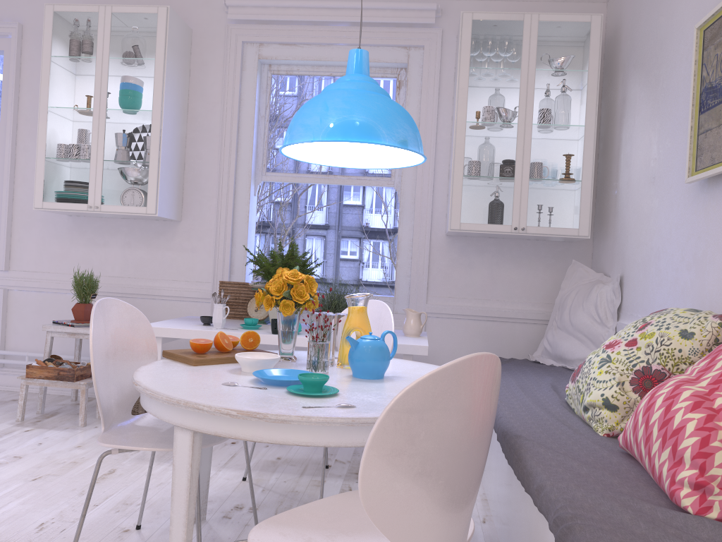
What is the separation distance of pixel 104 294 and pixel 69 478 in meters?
1.84

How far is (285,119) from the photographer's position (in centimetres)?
436

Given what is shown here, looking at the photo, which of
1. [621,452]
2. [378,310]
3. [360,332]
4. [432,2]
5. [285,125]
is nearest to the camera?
[621,452]

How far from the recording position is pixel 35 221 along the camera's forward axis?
4376 millimetres

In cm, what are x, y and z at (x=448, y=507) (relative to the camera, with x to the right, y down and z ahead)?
(16, 42, 112)

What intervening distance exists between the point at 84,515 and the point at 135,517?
627mm

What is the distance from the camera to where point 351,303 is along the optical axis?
220cm

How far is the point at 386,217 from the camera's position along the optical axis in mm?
7493

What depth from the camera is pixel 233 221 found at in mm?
4282

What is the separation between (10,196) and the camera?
4.37 metres

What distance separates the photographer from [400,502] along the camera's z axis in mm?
1061

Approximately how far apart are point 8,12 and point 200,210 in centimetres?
198

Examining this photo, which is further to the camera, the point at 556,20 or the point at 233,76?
the point at 233,76

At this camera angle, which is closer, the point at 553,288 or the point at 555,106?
the point at 555,106

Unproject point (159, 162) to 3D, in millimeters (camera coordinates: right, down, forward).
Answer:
(-1253, -674, 3893)

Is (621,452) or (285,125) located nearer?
(621,452)

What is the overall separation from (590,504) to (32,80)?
4.50m

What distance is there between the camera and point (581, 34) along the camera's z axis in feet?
12.0

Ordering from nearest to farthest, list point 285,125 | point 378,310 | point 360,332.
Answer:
point 360,332
point 378,310
point 285,125

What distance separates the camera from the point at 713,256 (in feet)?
7.73

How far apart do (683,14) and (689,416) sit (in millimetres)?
2089

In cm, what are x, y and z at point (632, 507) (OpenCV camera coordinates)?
(60, 53, 139)

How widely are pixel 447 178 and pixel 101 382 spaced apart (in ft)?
8.96
